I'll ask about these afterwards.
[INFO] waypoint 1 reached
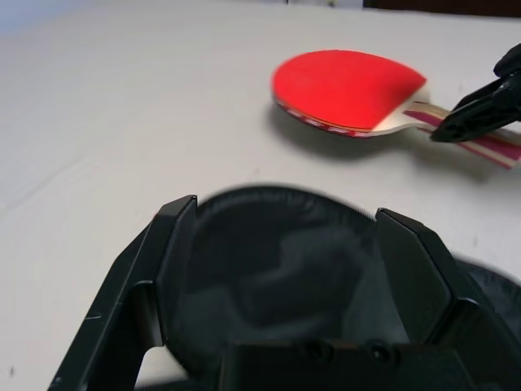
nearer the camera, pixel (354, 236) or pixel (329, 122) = pixel (354, 236)
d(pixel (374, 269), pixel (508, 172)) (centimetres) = 17.2
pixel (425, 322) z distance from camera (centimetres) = 8.8
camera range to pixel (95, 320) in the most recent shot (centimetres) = 6.7
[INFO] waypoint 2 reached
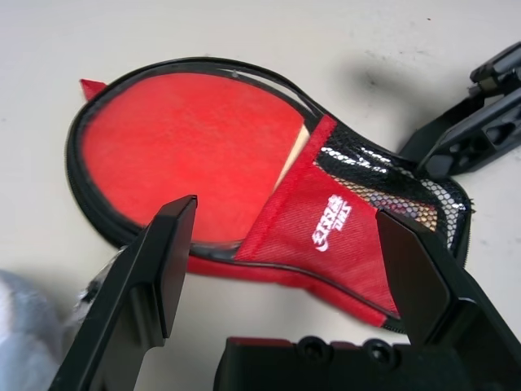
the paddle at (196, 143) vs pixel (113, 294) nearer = pixel (113, 294)
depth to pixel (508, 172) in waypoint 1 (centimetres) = 29.4
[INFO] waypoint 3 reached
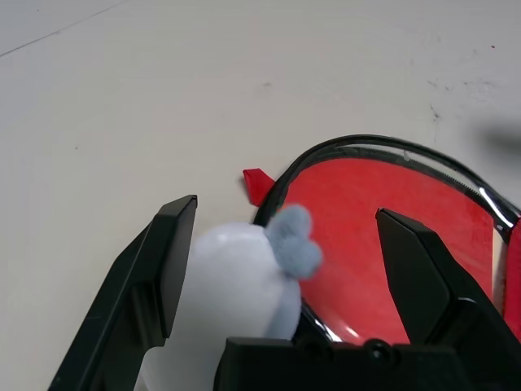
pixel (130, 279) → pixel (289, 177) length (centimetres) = 17.3
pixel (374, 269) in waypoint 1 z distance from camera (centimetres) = 23.9
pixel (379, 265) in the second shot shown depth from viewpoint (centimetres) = 19.4
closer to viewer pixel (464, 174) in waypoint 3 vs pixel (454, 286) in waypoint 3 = pixel (454, 286) in waypoint 3
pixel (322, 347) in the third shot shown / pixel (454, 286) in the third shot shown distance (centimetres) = 4.2
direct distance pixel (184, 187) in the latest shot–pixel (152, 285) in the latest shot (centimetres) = 16.2
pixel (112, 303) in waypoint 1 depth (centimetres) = 7.1
